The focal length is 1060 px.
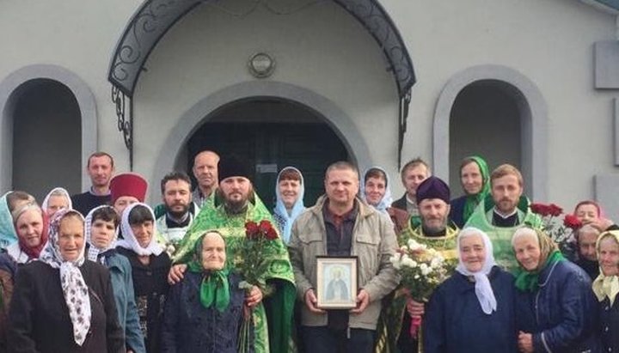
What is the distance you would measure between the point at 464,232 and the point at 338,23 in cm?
537

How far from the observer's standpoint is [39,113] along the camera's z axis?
41.2 feet

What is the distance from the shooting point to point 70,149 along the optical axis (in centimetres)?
1258

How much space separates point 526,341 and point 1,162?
6823 mm

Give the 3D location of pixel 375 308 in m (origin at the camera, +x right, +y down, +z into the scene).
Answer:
(0.43, 0.87, 6.99)

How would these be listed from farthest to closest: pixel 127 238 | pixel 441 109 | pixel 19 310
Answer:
pixel 441 109 → pixel 127 238 → pixel 19 310

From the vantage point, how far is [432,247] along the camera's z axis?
7051 mm

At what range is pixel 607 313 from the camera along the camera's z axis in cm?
648

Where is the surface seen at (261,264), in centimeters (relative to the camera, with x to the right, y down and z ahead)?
(-31, 56, 681)

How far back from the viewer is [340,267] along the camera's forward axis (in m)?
6.81

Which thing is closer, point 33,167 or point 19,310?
point 19,310

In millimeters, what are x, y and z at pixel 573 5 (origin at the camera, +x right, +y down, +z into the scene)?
(2807, -1817, 11273)

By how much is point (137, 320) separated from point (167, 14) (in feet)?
17.0

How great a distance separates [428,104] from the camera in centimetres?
1128

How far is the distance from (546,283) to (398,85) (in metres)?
5.00

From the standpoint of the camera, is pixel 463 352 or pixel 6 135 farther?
pixel 6 135

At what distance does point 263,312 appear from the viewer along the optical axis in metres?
6.98

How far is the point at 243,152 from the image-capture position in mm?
12969

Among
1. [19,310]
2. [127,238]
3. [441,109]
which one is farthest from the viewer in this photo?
[441,109]

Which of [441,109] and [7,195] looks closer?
[7,195]

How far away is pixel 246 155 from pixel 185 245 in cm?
595

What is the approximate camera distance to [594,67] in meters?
11.2

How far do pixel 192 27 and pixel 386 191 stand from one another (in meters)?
4.03
